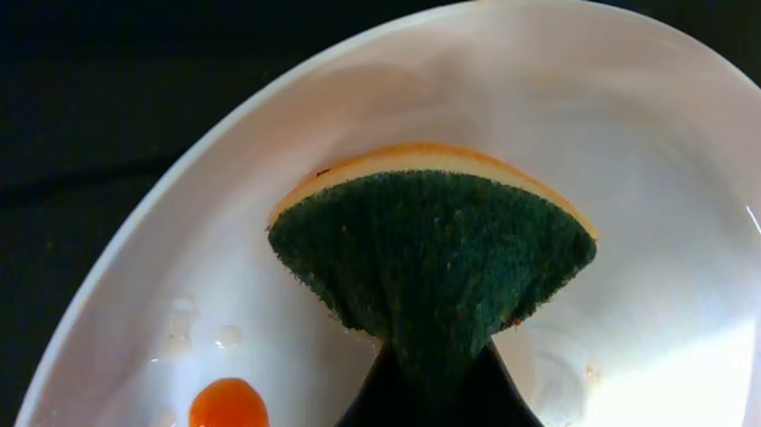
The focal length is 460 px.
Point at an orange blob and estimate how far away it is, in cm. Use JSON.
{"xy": [222, 403], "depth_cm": 8.9}
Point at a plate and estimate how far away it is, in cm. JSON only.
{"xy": [668, 202], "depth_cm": 11.7}
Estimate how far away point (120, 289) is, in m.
0.08
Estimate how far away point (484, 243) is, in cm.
7.6
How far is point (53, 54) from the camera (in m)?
0.08
